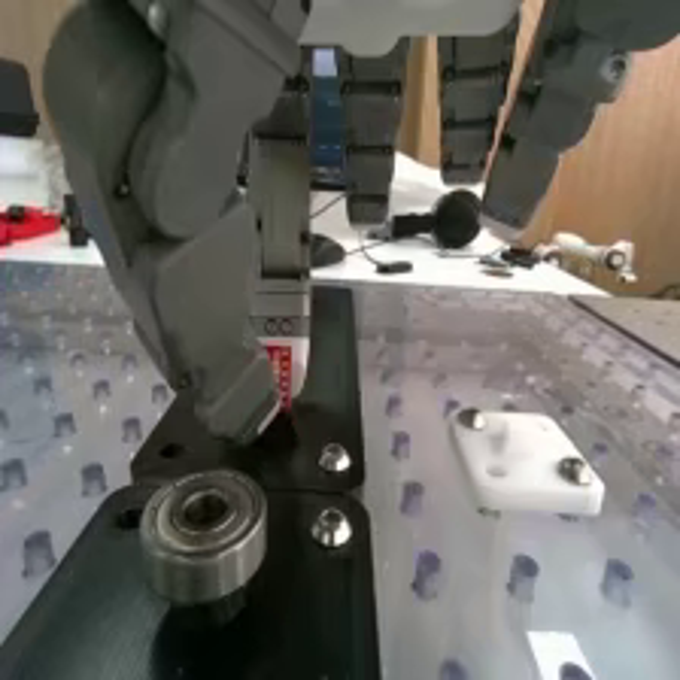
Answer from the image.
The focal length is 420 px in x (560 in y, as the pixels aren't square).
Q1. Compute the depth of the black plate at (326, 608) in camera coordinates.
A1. Somewhere near 0.085 m.

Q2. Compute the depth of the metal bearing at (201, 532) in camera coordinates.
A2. Somewhere near 0.077 m.

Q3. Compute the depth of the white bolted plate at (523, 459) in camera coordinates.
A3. Somewhere near 0.135 m.

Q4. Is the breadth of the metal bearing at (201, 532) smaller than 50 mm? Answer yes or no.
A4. Yes.

